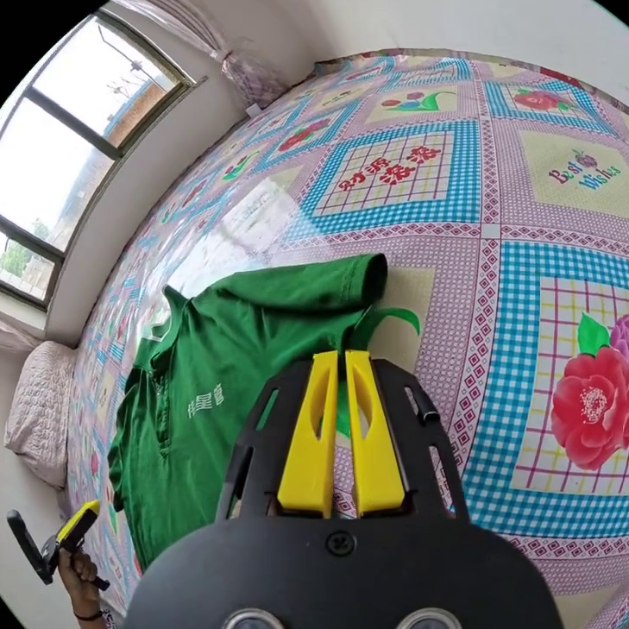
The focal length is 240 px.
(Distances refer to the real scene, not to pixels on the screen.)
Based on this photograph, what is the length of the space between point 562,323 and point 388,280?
0.620 ft

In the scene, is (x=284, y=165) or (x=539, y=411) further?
(x=284, y=165)

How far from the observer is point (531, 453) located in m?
0.12

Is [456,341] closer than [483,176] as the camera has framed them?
Yes

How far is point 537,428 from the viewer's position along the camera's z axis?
129 millimetres

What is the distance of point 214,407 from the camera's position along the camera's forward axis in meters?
0.33

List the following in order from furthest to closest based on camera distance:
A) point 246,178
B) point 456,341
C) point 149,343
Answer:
point 246,178 > point 149,343 > point 456,341

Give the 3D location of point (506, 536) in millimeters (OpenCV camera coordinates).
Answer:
(153, 174, 97)

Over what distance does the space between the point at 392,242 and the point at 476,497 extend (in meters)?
0.29

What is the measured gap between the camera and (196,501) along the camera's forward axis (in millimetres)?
278

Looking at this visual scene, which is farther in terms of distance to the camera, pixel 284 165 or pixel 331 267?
pixel 284 165

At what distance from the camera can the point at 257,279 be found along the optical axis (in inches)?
13.30

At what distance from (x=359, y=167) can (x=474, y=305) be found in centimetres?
33.0

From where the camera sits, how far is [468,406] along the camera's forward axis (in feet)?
0.56

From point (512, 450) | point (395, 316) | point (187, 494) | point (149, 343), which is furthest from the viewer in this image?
point (149, 343)

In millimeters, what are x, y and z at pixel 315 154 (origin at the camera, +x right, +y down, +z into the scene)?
(-9, -379, 516)

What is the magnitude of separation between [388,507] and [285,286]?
0.28 metres

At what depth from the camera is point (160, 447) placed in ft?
1.20

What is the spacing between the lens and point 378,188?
34.7cm

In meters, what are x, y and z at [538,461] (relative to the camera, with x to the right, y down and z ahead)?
(0.184, 0.113, 0.116)

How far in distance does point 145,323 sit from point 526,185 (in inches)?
36.62

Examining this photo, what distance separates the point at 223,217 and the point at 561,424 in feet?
2.51

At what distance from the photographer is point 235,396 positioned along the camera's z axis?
1.026 feet
